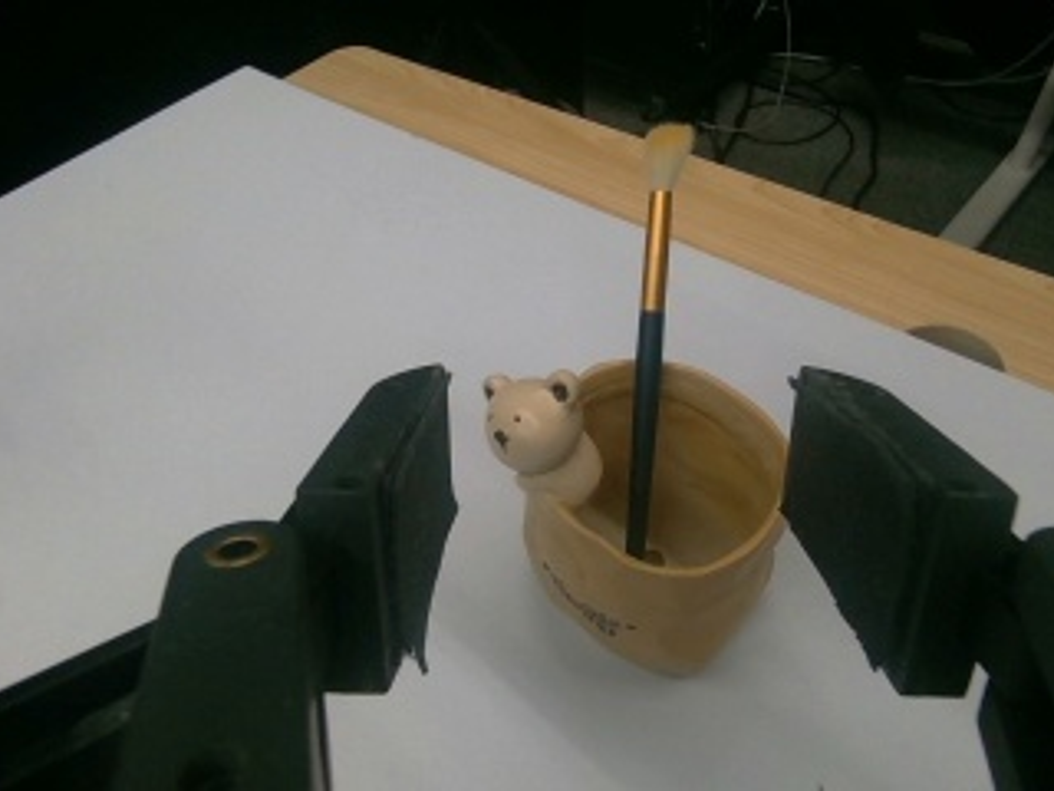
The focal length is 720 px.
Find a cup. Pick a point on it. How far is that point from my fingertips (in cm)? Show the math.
Where the fingertips would meet: at (615, 437), depth: about 11.2 cm
Cup: at (663, 604), depth: about 19.2 cm
Forward = object depth - fingertip depth = 19.2 - 11.2 = 8.0 cm
Right of the fingertips: about 1.9 cm
Down from the fingertips: about 5.0 cm
Straight-line distance = sqrt(forward^2 + right^2 + down^2) = sqrt(8.0^2 + 1.9^2 + 5.0^2) = 9.6 cm
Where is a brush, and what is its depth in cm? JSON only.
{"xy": [673, 136], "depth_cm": 21.2}
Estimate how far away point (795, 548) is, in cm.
26.3
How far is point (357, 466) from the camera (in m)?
0.076
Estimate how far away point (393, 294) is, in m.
0.376
